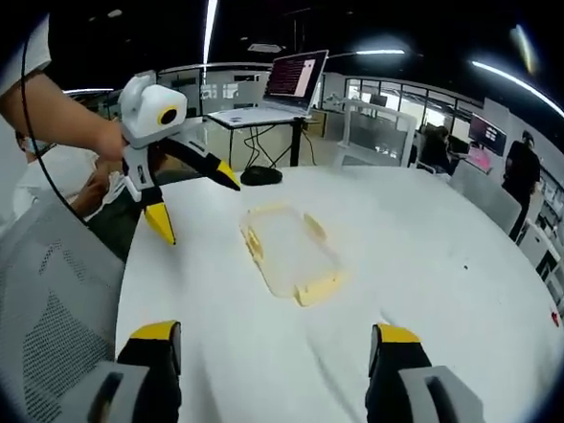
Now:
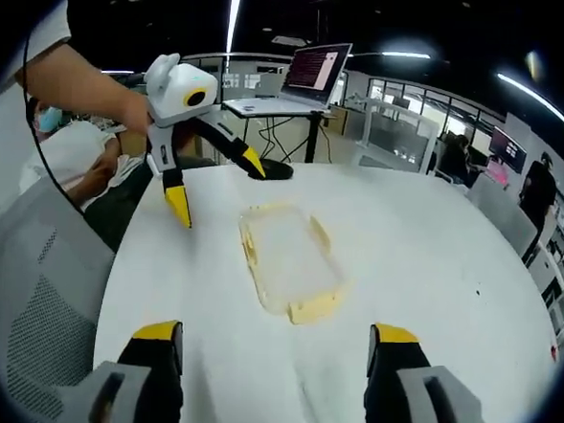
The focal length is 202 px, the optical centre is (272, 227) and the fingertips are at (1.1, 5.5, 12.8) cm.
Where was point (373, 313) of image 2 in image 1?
[372, 292]
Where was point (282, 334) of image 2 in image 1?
[291, 315]
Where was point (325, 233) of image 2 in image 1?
[320, 228]
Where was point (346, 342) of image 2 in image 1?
[350, 318]
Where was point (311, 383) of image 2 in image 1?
[326, 356]
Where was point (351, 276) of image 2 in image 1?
[348, 261]
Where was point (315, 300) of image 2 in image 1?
[318, 283]
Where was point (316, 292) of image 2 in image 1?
[318, 277]
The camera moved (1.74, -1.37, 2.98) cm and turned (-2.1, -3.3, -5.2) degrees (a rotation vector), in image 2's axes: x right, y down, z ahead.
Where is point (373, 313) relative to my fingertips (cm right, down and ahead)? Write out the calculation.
Match in image 1: (372, 292)
Lens distortion: too large to triangulate
Depth ≈ 20.6 cm
Right of the camera ≈ 12.3 cm
Down from the camera ≈ 10.4 cm
Offset = (right, down, depth) − fingertips = (12.3, 10.4, 20.6) − (1.1, 5.5, 12.8) = (11.2, 4.9, 7.8) cm
Between the fingers? no
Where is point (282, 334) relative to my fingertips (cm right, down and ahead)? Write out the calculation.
Match in image 1: (291, 315)
Lens distortion: too large to triangulate
Depth ≈ 18.5 cm
Right of the camera ≈ 1.0 cm
Down from the camera ≈ 10.9 cm
Offset = (right, down, depth) − fingertips = (1.0, 10.9, 18.5) − (1.1, 5.5, 12.8) = (-0.1, 5.4, 5.7) cm
Between the fingers? no
